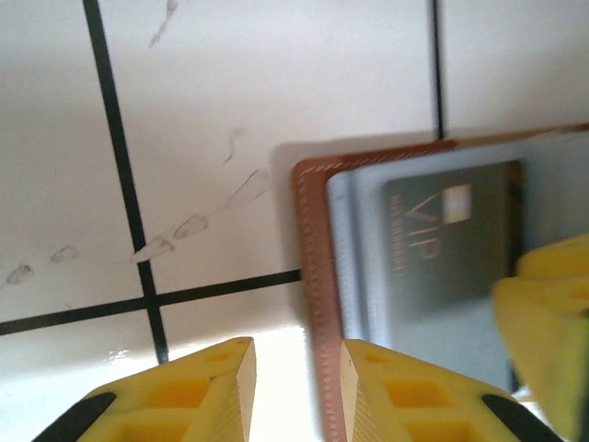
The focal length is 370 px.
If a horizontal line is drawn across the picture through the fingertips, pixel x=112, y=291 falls above it.
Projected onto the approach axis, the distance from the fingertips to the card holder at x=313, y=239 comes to 29 mm.
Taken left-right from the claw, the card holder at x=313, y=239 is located 5 mm to the right.
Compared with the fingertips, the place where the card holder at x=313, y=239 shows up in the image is higher.
